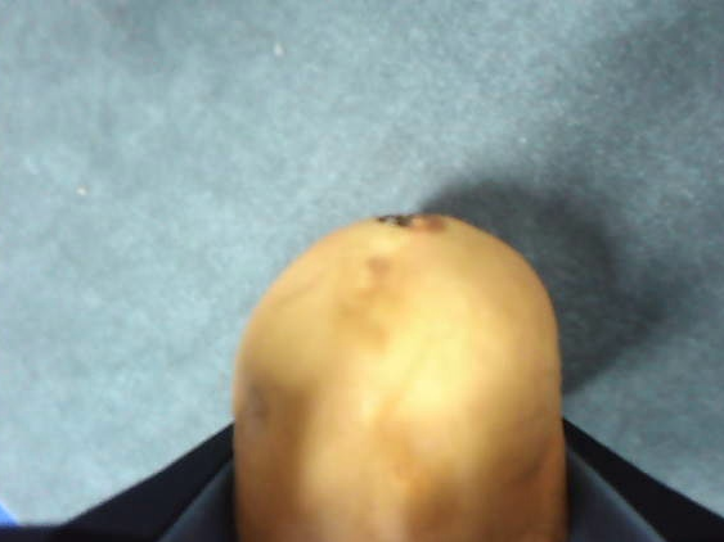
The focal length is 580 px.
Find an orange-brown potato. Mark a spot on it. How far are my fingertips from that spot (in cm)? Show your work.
Where the fingertips would meet: pixel (409, 418), depth ≈ 13.4 cm
Orange-brown potato: pixel (398, 427), depth ≈ 7.6 cm
Forward = object depth − fingertip depth = 7.6 − 13.4 = -5.8 cm
Right of the fingertips ≈ -0.1 cm
Down from the fingertips ≈ -1.0 cm
Total distance = √(forward² + right² + down²) = √((-5.8)² + (-0.1)² + (-1.0)²) = 5.9 cm
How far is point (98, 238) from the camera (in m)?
0.145
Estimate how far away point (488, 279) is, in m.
0.087
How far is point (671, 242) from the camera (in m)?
0.121
